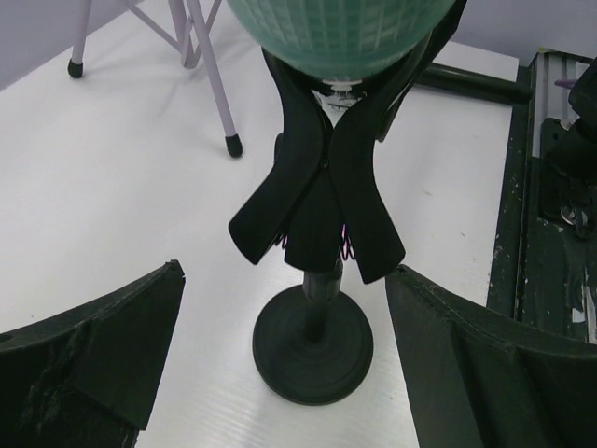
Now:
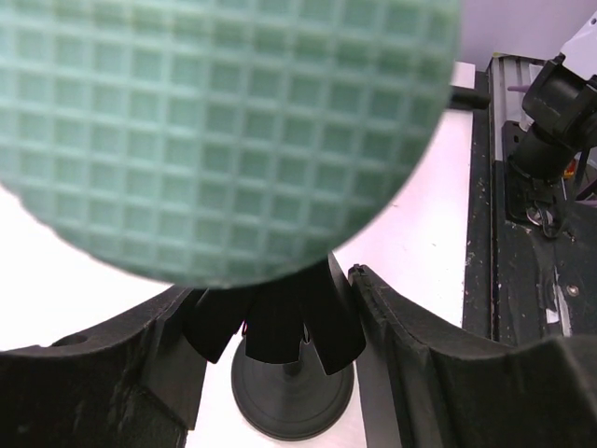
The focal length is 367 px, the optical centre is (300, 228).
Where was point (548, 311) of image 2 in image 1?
[575, 310]
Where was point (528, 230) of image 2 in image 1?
[560, 228]
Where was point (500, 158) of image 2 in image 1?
[537, 155]
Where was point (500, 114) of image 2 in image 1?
[541, 111]
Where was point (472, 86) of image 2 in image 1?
[514, 79]
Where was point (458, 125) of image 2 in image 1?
[496, 119]
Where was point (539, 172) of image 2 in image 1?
[578, 171]
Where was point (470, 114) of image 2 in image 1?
[509, 108]
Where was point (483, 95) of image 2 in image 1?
[525, 89]
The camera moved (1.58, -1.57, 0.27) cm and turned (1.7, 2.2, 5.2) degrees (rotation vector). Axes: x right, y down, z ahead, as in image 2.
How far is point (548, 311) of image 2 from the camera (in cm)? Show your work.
Match in image 1: (575, 310)
Lens distortion: small
With the camera's turn undone = (575, 310) rotated by (-1.7, -2.2, -5.2) degrees = (562, 295)
Shift in y = 295 - 311 = -16 px
Pixels from centre = 295 - 228 = 67 px
Depth = (focal length * move down - pixels from centre * move ahead) / shift = (367 * (-1.57) - 67 * 0.27) / (-16) = (-576.19 - 18.09) / (-16) = -594.28 / (-16) = 37.1 cm
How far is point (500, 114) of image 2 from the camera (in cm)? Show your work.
Match in image 1: (541, 111)
Lens distortion: small
With the camera's turn undone = (541, 111) rotated by (-1.7, -2.2, -5.2) degrees = (509, 105)
Shift in x = 509 - 500 = 9 px, too small to triangulate
Depth by eye ~ 57.1 cm
